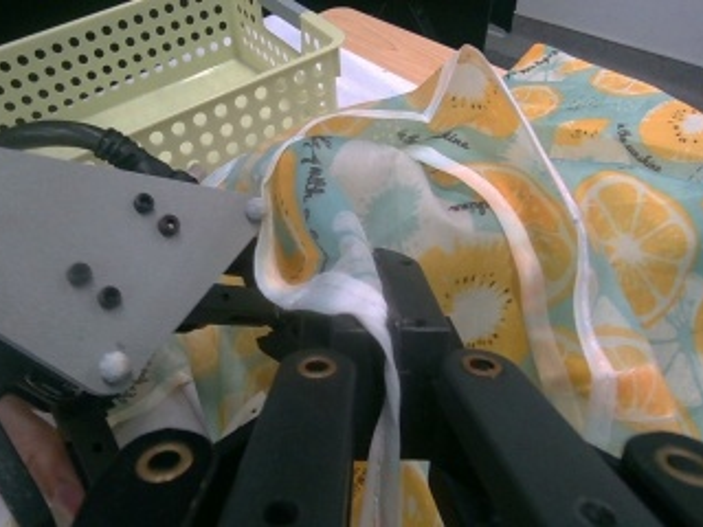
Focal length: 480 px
Kindly provide the distance between pixel column 271, row 117 and pixel column 82, row 211. Measure in cm. Round it.
=> 24 cm
depth from camera for pixel column 231, row 143
Measure in cm. Round it.
=> 33 cm
Pixel column 444, row 29 and pixel column 231, row 143: distance? Measure in cm. Round it.
=> 133 cm
Is pixel column 229, row 69 in excess of 80 cm from the lens? (yes/no)
=> no
How far off is pixel column 229, row 69 from pixel column 172, row 233? Measure in cm. Round it.
=> 41 cm
Which one's nearer, pixel column 271, row 117 or pixel column 82, row 211?
=> pixel column 82, row 211
Would you say pixel column 444, row 29 is behind pixel column 172, row 233, depth-wise, from the camera's view? (yes/no)
=> yes
